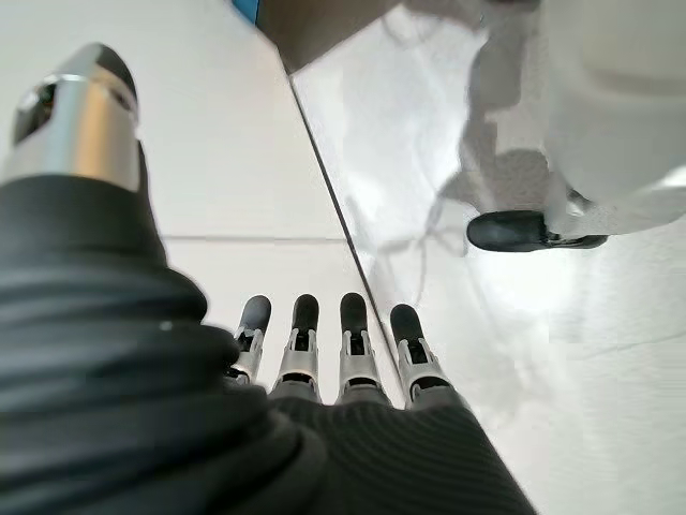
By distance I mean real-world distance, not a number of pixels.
What distance is there between pixel (561, 497) and pixel (247, 195)? Reply in plain English.
Somewhere around 57.9 centimeters.

Work out whether pixel (515, 104) or pixel (250, 264) is the more distant one. Reply in plain English.
Pixel (515, 104) sits farther back.

In the actual world, pixel (250, 264) is how far from pixel (402, 292)? Reply in plain English.
Just about 32.8 centimeters.

Please report the distance between the lens and pixel (402, 292). Reply in plain English.
Around 56.1 centimeters.

